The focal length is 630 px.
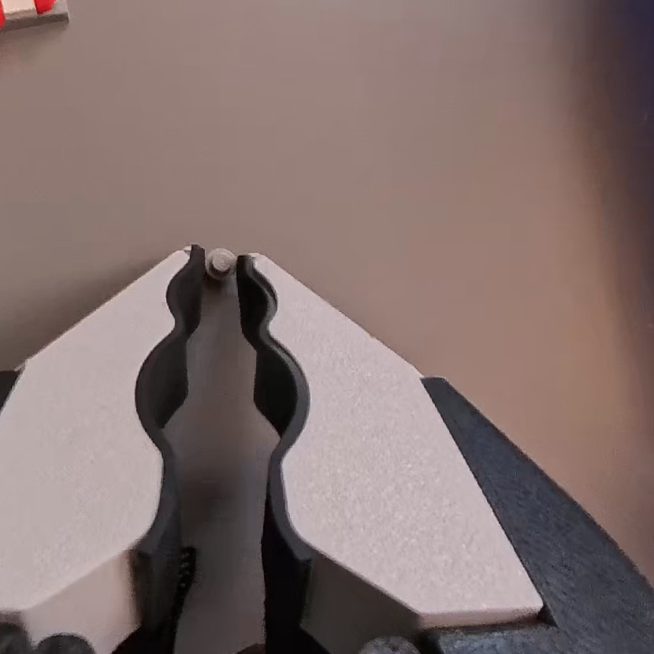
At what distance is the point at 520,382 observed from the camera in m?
0.173

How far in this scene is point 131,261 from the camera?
0.148m

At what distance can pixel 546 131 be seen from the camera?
19.0 centimetres

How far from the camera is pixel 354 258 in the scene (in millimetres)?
166

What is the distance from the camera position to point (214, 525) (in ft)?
0.471

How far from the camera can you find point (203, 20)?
0.546ft
